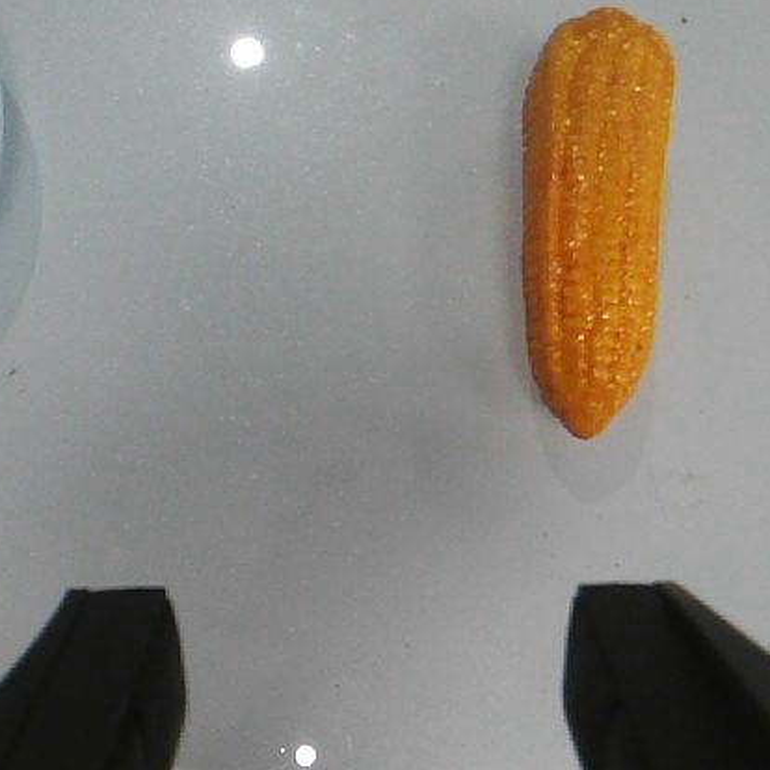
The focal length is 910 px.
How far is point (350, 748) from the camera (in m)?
0.290
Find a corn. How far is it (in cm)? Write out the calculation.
Pixel: (603, 79)
Edge pixels: (525, 217), (658, 227)
Span in the image = sqrt((658 - 525)**2 + (227 - 217)**2) = 133 px
Physical span ~ 4.1 cm
Depth = focal length * physical span / span in the image = 910 * 4.1 / 133 = 28.1 cm
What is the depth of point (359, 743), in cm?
29.1
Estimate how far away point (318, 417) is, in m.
0.311
